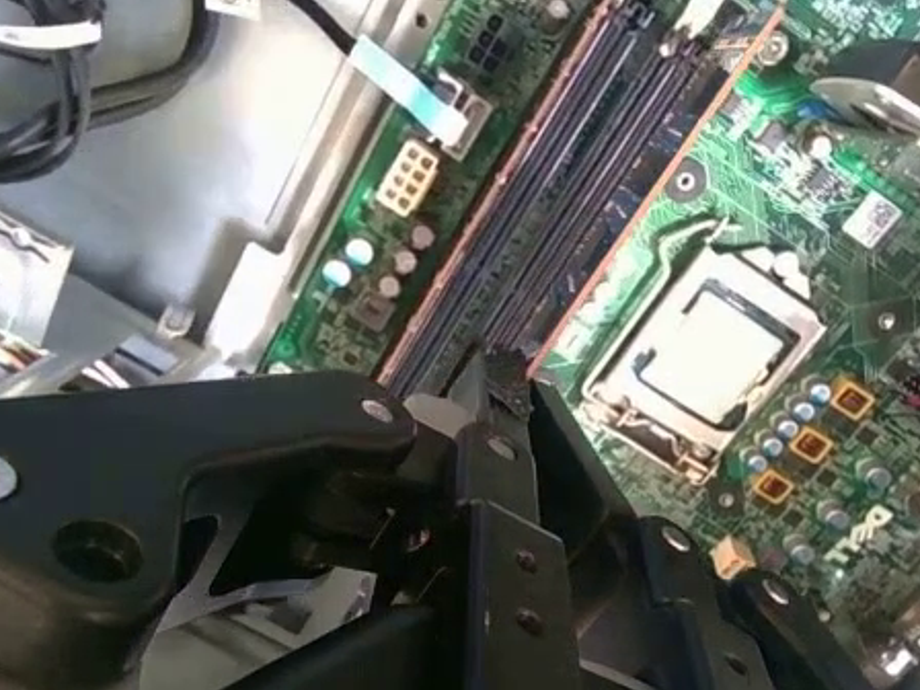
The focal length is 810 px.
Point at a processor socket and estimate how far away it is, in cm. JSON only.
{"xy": [711, 346], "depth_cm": 24.8}
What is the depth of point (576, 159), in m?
0.225
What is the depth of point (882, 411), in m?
0.257
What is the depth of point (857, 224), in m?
0.233
